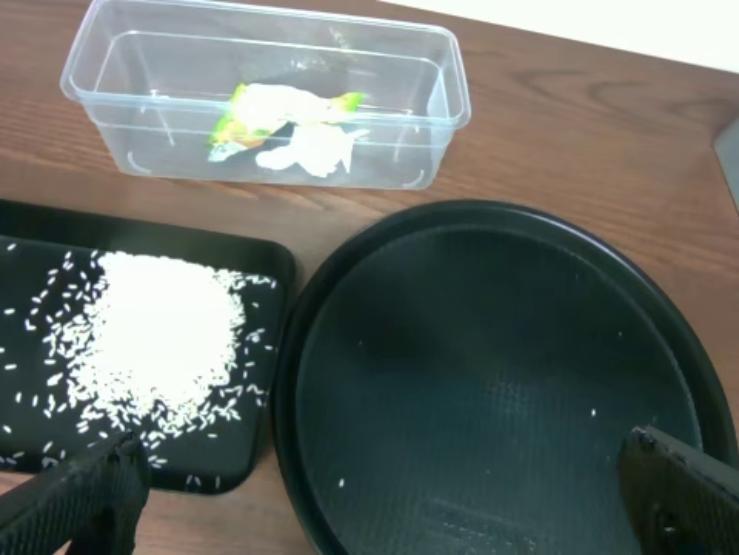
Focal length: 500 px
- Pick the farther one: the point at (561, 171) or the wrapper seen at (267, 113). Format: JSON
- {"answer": "point at (561, 171)"}
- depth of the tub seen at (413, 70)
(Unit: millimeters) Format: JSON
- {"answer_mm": 496}
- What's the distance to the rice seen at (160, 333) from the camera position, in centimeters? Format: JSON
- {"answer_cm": 38.8}
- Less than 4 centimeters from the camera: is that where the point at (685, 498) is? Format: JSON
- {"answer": false}
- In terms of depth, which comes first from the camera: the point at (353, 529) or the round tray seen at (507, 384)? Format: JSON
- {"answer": "point at (353, 529)"}
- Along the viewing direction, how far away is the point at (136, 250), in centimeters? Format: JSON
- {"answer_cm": 41.5}
